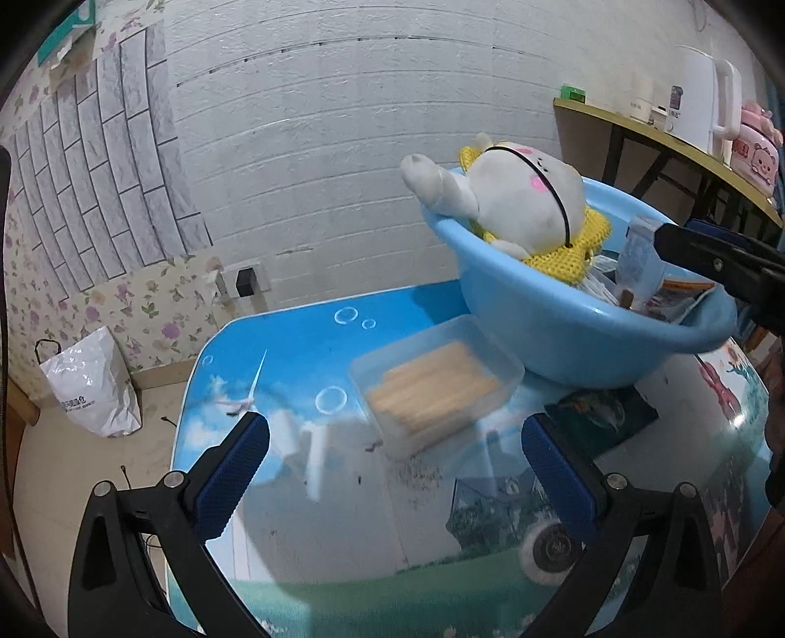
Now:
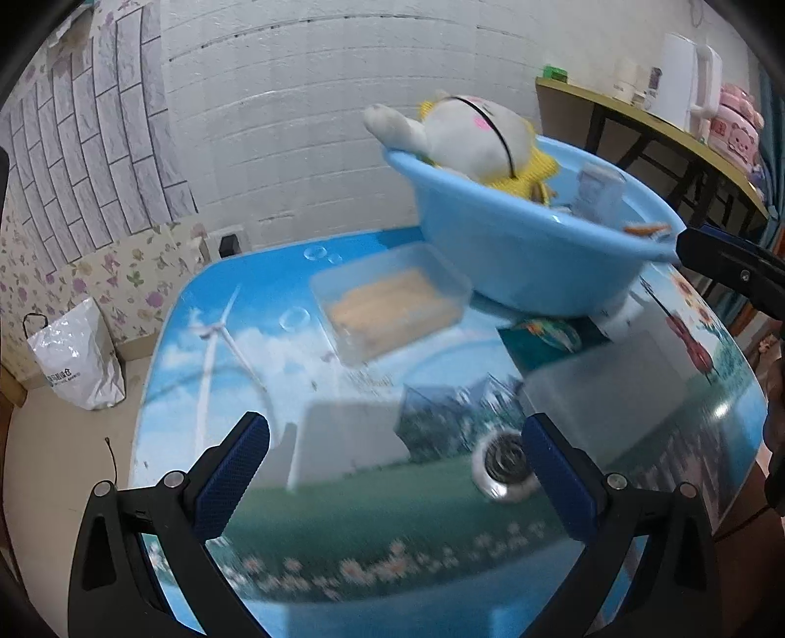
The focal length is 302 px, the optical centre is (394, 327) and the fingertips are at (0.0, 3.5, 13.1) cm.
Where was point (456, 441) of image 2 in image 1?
[506, 533]
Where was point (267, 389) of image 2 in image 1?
[308, 483]
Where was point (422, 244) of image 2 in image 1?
[467, 317]
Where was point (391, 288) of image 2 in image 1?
[435, 367]
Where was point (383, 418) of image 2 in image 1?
[433, 513]
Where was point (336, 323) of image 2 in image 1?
[377, 410]
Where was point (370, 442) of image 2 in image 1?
[421, 539]
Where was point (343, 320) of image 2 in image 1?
[385, 407]
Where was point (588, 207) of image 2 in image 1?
[633, 264]
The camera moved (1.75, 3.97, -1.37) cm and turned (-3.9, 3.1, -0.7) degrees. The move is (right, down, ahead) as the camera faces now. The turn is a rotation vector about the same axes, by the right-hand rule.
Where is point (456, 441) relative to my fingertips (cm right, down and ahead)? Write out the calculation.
In image 1: (506, 533)
Lens distortion: too large to triangulate
Depth by eye ≈ 14.5 cm
Right of the camera ≈ 3.2 cm
Down from the camera ≈ 5.8 cm
Offset = (right, down, depth) - fingertips = (3.2, 5.8, 14.5) - (0.0, 3.5, 13.1) = (3.2, 2.3, 1.4) cm
Between the fingers? no
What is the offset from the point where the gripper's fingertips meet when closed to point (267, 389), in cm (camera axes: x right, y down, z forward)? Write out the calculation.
In image 1: (308, 483)
Lens distortion: too large to triangulate
Depth by eye ≈ 16.6 cm
Right of the camera ≈ -7.6 cm
Down from the camera ≈ 3.7 cm
Offset = (right, down, depth) - fingertips = (-7.6, 3.7, 16.6) - (0.0, 3.5, 13.1) = (-7.6, 0.2, 3.5) cm
Between the fingers? no
